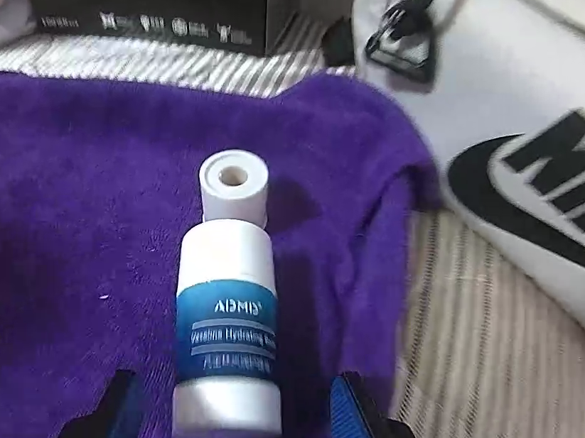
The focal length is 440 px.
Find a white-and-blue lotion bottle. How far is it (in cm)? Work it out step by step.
Position in the image: (229, 312)
Endpoints: (175, 296), (276, 296)
Size in pixels = 276 - 175 = 101 px
Physical size ~ 3.5 cm
Depth = focal length * physical size / size in pixels = 440 * 3.5 / 101 = 15.2 cm
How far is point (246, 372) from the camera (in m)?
0.13
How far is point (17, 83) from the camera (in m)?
0.22
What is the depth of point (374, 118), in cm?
18.6
